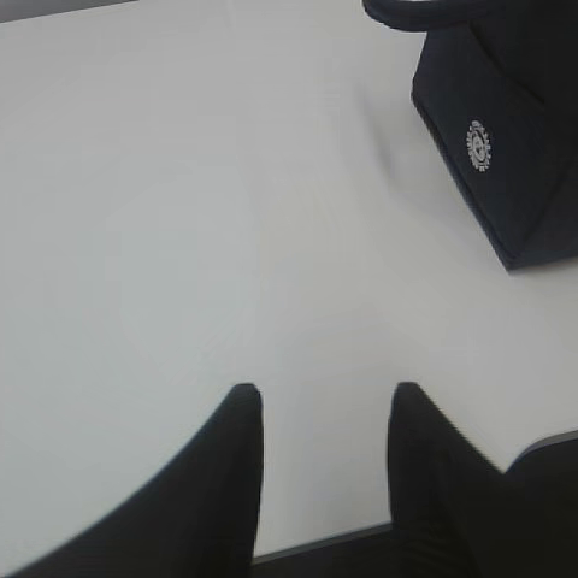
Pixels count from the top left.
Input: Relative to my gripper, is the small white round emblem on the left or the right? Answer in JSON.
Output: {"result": "right"}
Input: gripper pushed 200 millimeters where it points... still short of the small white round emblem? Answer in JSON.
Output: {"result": true}
